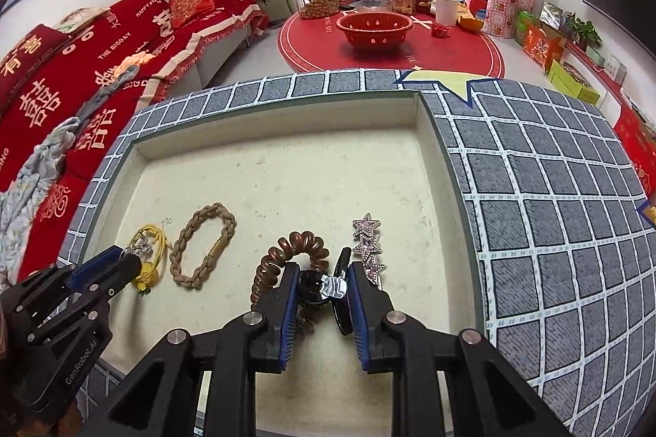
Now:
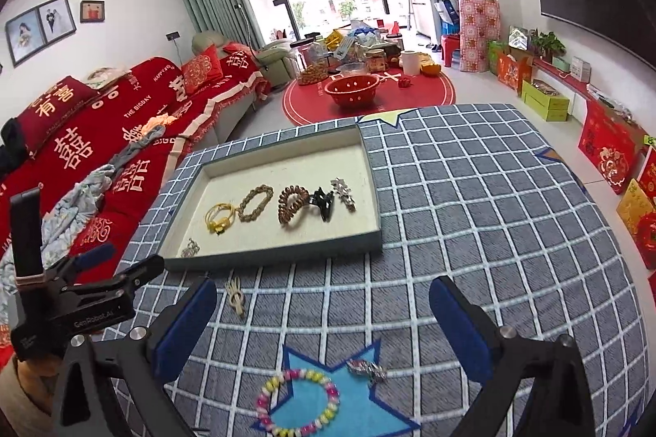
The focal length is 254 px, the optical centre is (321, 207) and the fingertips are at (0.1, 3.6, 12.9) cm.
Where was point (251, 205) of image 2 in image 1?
[194, 247]
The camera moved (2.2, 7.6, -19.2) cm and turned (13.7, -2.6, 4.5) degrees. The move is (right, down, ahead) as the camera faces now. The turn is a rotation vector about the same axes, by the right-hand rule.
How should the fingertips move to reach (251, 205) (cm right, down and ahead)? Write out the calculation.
In image 1: (194, 247)
Lens distortion: noticeable, but triangulation still works here
Corrected for the turn = (194, 247) rotated by (-13.7, 2.6, -4.5) degrees = (206, 322)
Shift in y = 322 − 205 = 117 px
Pixels from centre = 322 − 207 = 115 px
Depth = (focal length × move down − pixels from centre × move ahead) / shift = (254 × 7.6 − 115 × (-19.2)) / 117 = (1930.4 − (-2208)) / 117 = 4138.4 / 117 = 35.4 cm
Right of the camera ≈ -10.1 cm
Down from the camera ≈ -0.3 cm
From the fingertips = (right, down, depth) − fingertips = (-10.1, -0.3, 35.4) − (0.1, 3.6, 12.9) = (-10.2, -3.9, 22.5) cm
Between the fingers? no
